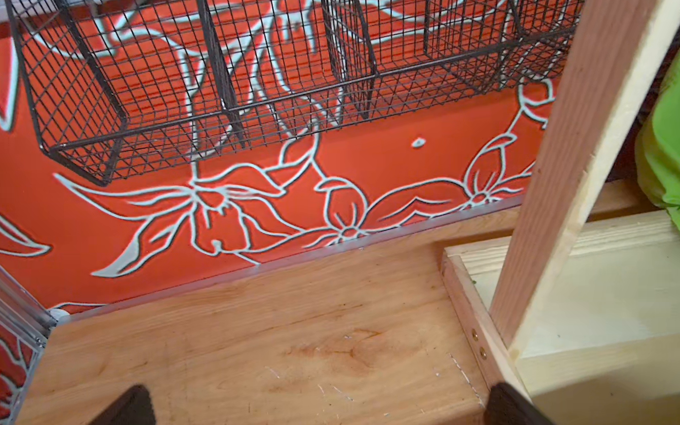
Which of the spot at pixel (128, 409) or the spot at pixel (364, 188) is the shorter distance from the camera?
spot at pixel (128, 409)
Say the depth of the spot at pixel (31, 16). Give it in m. Roughly is fine. Leave out the unit.
0.26
From the camera's point of view, which is nearer: the spot at pixel (63, 287) or the spot at pixel (643, 64)?
spot at pixel (643, 64)
camera to the spot at pixel (429, 295) distance pls
Give it in m. Roughly is fine. Leave out the unit.
0.48
Any idea how far the spot at pixel (24, 244) is from the spot at pixel (643, 64) (m)? Roughly is fine. Leave out the unit.
0.63
So how far away from us is the spot at pixel (24, 244) in this picture (m)? Roughly is fine. Leave out the unit.
0.42
